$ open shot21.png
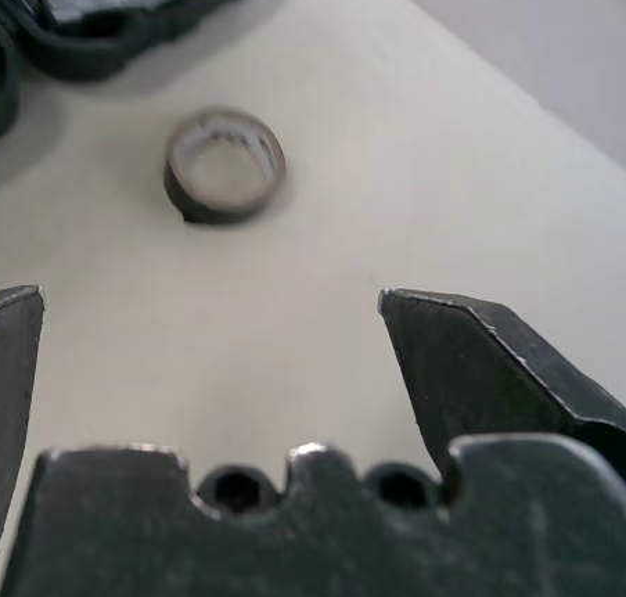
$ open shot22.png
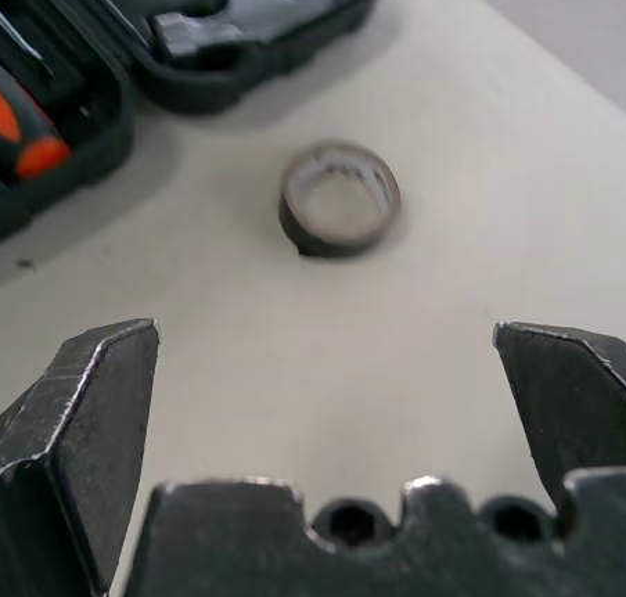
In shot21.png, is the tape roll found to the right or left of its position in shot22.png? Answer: Left
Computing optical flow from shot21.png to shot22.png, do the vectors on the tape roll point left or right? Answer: Right
